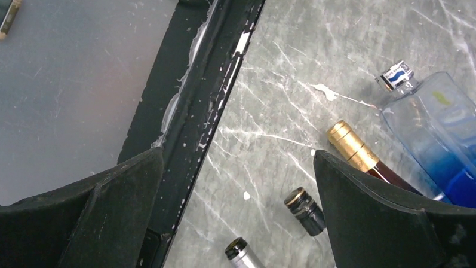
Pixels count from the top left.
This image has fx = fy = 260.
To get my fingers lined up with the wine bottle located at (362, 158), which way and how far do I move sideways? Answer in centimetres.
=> Right by 13.7 cm
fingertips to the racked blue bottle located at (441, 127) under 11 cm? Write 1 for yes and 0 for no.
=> 0
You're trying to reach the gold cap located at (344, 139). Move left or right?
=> Right
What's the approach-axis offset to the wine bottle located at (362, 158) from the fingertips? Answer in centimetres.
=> 7.8 cm
